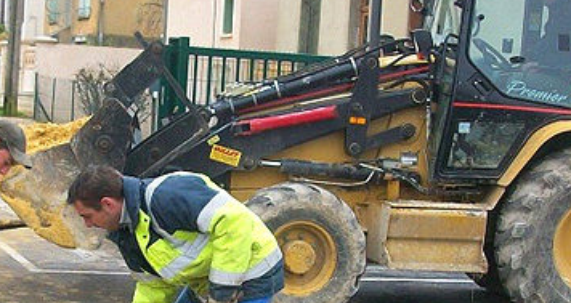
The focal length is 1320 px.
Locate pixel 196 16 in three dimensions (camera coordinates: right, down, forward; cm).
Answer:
(-212, -322, 3175)

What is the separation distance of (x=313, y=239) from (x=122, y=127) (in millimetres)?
1687

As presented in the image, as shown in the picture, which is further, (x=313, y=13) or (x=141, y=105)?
(x=313, y=13)

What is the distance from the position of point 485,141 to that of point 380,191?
91 centimetres

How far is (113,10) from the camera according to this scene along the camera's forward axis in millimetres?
39880

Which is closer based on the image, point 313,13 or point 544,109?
point 544,109

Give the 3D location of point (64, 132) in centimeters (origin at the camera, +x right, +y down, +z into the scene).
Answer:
(-173, -15, 1043)

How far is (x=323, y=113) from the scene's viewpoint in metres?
10.1

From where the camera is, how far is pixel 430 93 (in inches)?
404

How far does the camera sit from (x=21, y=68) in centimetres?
4038

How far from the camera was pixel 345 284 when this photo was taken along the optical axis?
983 cm

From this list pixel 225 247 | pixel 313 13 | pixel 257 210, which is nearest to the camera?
pixel 225 247

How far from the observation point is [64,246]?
10.2 metres

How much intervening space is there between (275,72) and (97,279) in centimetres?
264

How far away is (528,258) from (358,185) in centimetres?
143

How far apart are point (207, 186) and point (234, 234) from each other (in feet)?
0.91

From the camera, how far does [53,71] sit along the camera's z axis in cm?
3227

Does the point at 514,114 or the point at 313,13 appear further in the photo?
the point at 313,13

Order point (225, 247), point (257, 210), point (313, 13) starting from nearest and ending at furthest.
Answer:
point (225, 247)
point (257, 210)
point (313, 13)

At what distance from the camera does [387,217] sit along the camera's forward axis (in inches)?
393

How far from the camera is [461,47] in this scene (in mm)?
10130

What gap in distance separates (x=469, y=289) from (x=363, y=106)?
2770mm

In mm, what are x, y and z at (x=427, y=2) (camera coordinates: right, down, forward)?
(1186, -1246, 10990)
